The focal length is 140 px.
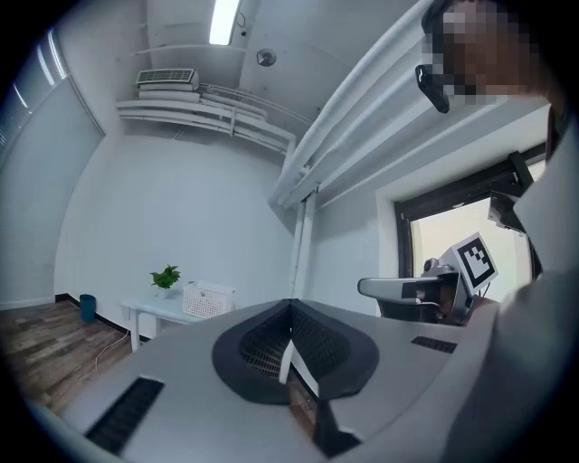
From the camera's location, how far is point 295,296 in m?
1.13

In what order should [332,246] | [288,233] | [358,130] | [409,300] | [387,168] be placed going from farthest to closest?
1. [288,233]
2. [332,246]
3. [387,168]
4. [358,130]
5. [409,300]

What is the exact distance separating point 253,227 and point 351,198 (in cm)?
112.2

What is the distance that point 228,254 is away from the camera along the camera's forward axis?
1.44 meters

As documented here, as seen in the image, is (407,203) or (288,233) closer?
(407,203)

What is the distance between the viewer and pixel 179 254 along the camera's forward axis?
1227 mm

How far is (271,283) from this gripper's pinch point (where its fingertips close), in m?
1.56

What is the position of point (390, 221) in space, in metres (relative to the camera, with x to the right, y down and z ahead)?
(0.717, -0.080, 0.850)

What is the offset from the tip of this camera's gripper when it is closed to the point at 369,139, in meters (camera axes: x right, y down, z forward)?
(0.474, -0.617, 0.558)

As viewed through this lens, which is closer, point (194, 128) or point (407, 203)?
point (407, 203)

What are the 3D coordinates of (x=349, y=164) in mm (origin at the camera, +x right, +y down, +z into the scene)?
(490, -563, 1006)

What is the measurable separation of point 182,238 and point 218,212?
499mm

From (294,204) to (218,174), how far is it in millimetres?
1081

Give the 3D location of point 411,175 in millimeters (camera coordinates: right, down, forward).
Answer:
(756, -353, 653)

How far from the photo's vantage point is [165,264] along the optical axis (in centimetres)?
113.9

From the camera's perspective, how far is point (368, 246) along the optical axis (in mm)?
842

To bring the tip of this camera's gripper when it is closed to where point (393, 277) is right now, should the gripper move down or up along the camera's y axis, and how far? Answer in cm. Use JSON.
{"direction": "down", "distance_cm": 24.4}

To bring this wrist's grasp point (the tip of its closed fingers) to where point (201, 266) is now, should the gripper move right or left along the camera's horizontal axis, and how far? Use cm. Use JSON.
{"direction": "left", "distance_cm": 96.2}

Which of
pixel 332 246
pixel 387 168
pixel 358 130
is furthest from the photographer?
pixel 332 246

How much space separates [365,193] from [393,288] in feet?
3.39

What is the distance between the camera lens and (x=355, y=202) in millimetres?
1060

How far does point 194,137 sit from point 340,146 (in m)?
2.07

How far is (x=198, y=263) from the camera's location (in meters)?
1.29

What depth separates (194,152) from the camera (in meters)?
1.50

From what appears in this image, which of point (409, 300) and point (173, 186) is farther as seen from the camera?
point (173, 186)

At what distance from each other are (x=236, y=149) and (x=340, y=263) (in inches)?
79.32

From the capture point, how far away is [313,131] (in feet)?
2.36
